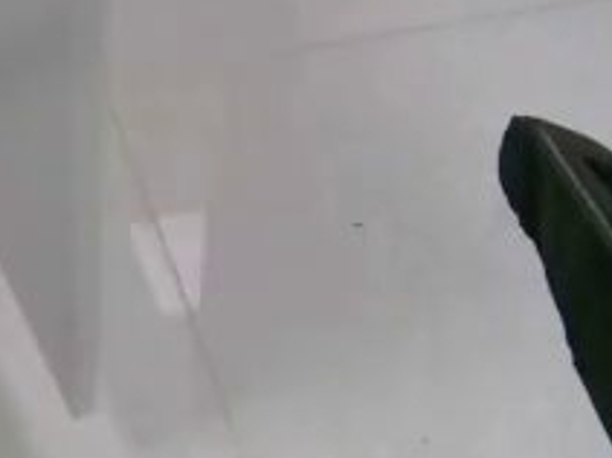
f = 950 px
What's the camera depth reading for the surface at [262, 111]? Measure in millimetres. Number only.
1012
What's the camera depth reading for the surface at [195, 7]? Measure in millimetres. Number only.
1093
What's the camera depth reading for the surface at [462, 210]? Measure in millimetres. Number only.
977
